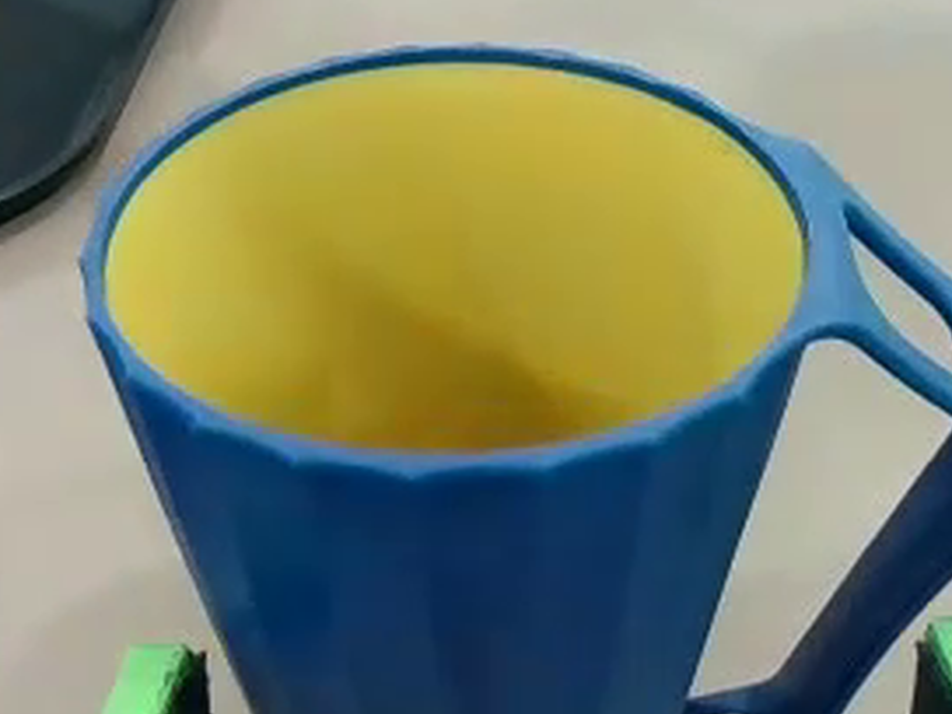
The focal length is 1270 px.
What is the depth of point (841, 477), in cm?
26.5
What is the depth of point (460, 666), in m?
0.126
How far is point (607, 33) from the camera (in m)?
0.427
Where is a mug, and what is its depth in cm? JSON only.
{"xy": [460, 320], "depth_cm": 18.0}
